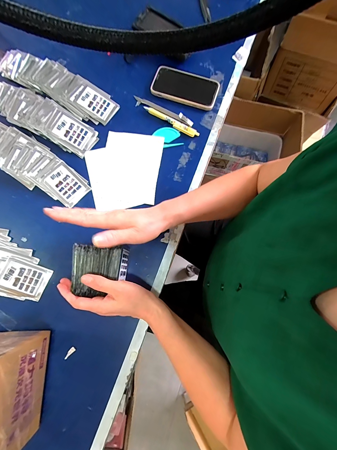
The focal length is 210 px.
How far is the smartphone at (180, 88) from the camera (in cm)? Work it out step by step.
Edge pixels: (153, 79), (216, 97)
Real span across the view ≈ 15.3 cm
Apparent span = sqrt((216 - 153)^2 + (97 - 79)^2) = 66 px
Depth = focal length * real span / apparent span = 210 * 15.3 / 66 = 48.7 cm
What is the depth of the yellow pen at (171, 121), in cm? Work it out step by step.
Edge pixels: (143, 108), (199, 136)
Real span across the view ≈ 13.9 cm
Apparent span = sqrt((199 - 143)^2 + (136 - 108)^2) = 63 px
Depth = focal length * real span / apparent span = 210 * 13.9 / 63 = 46.3 cm
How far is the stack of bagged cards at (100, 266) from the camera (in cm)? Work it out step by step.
Edge pixels: (71, 270), (127, 270)
Real span across the view ≈ 9.9 cm
Apparent span = 127 - 71 = 56 px
Depth = focal length * real span / apparent span = 210 * 9.9 / 56 = 37.1 cm
